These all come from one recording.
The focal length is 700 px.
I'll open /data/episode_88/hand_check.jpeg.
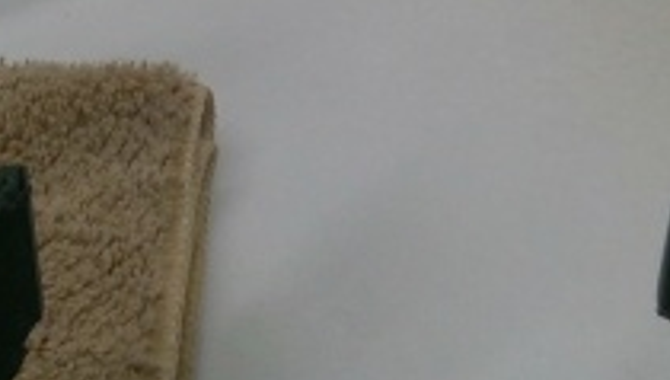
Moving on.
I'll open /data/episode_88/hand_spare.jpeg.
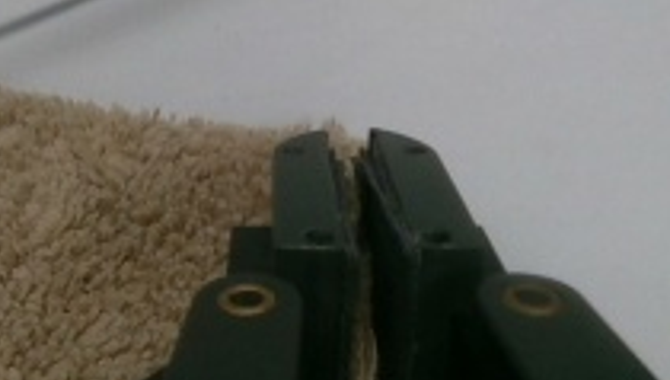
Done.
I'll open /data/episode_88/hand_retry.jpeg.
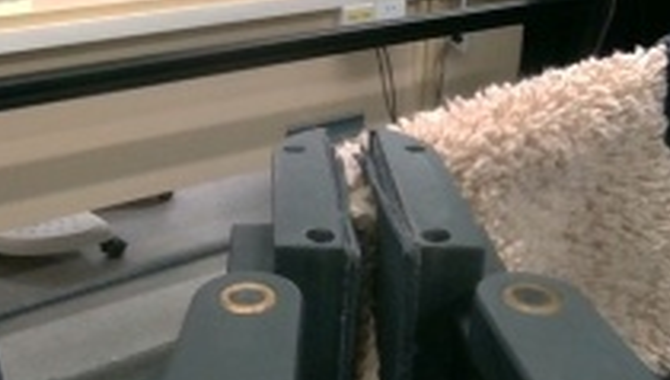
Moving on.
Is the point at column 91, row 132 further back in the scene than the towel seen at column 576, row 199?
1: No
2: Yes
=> 2
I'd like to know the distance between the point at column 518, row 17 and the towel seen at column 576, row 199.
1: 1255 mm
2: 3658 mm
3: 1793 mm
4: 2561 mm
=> 1
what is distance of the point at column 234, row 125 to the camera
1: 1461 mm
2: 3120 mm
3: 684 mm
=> 1
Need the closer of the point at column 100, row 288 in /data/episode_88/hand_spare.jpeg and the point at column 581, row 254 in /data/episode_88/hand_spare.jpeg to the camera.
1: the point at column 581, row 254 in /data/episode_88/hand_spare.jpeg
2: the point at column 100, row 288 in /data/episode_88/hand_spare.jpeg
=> 2
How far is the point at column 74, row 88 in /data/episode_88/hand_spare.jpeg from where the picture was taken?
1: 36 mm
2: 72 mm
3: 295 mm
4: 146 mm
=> 4
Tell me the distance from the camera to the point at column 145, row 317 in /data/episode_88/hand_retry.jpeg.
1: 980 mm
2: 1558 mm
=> 2
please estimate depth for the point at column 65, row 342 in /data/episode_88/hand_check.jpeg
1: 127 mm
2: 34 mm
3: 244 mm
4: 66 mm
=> 1
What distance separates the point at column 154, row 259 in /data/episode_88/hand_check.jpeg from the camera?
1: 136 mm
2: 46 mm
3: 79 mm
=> 1
